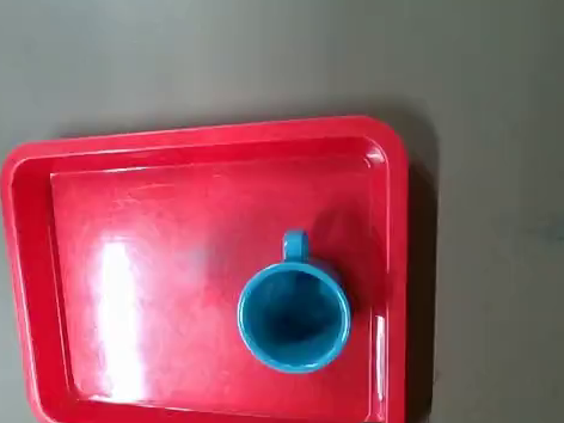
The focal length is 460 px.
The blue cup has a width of 7.6 centimetres.
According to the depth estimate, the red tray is 41.1 centimetres from the camera.
